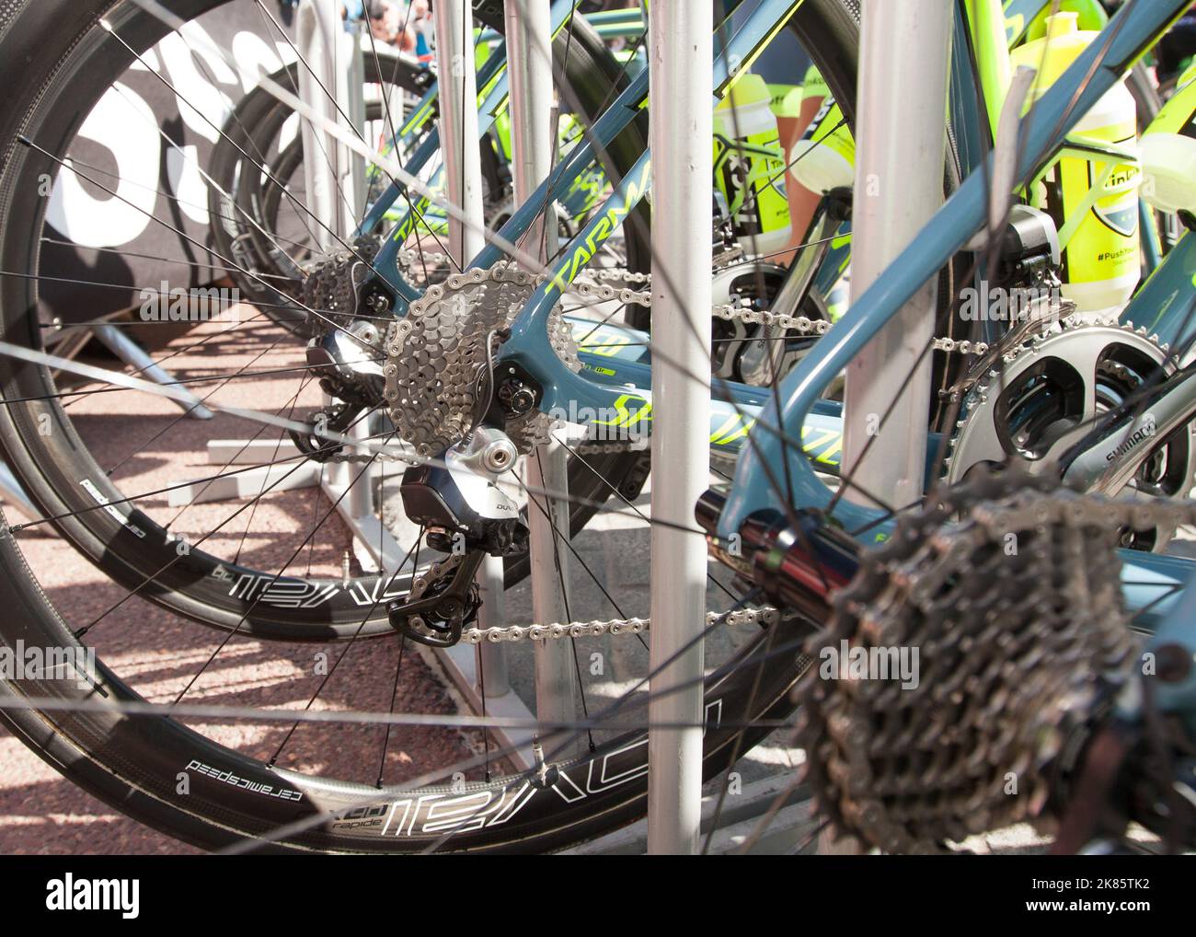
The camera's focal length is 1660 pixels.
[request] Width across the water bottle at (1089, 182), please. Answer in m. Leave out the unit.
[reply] 0.09
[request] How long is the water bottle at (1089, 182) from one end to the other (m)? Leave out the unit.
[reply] 0.24
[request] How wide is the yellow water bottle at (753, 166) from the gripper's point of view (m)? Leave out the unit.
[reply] 0.08
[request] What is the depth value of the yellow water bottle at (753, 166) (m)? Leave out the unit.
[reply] 1.88
